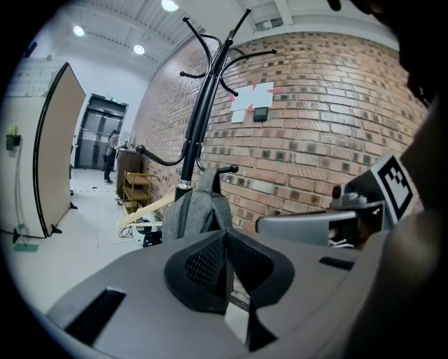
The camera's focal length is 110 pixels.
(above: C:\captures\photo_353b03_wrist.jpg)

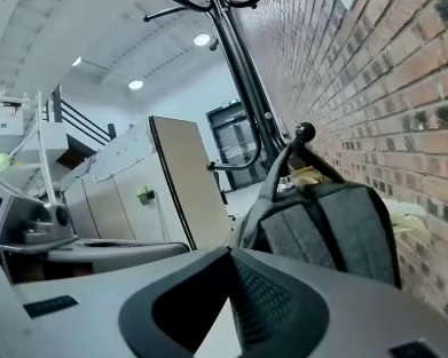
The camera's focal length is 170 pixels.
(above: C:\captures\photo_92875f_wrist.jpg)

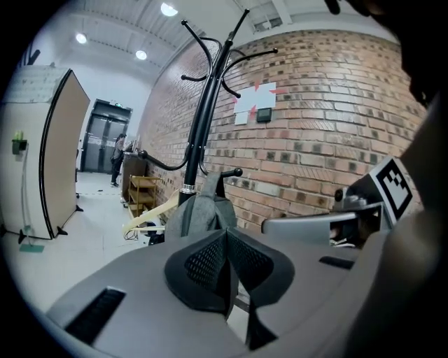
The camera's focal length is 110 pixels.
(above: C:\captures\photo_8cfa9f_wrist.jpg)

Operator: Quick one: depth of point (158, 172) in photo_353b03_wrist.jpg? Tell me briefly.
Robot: 124.4cm.
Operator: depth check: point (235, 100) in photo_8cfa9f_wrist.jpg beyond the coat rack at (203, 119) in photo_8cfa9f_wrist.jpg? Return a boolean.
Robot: true
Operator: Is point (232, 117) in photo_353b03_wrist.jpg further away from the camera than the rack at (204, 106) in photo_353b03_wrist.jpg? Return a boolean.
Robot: true
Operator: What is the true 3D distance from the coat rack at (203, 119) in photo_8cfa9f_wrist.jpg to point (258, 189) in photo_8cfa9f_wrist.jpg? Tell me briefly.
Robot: roughly 44.2cm
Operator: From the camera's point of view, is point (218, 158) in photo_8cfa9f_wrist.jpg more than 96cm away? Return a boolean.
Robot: false
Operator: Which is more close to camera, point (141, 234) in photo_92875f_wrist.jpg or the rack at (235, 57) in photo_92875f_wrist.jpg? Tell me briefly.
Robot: Closer: the rack at (235, 57) in photo_92875f_wrist.jpg
